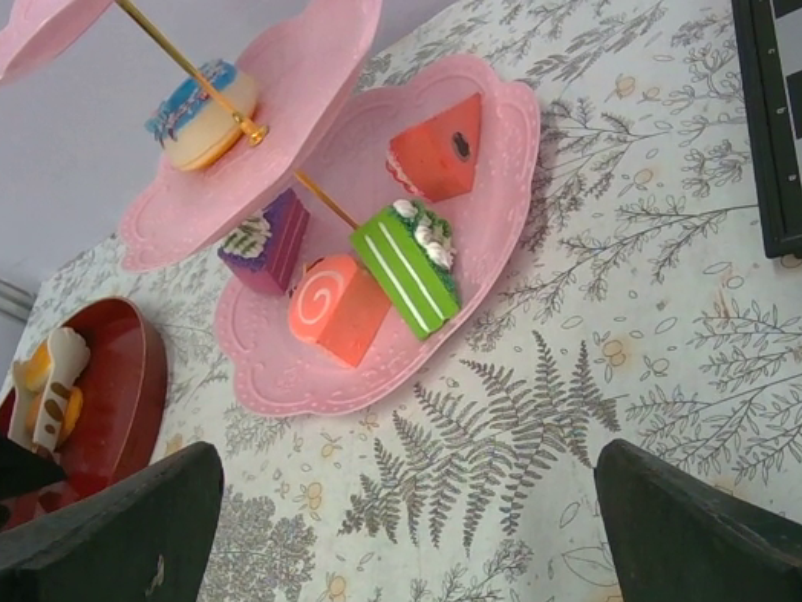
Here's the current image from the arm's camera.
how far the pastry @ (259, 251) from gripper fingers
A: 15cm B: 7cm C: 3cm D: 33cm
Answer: D
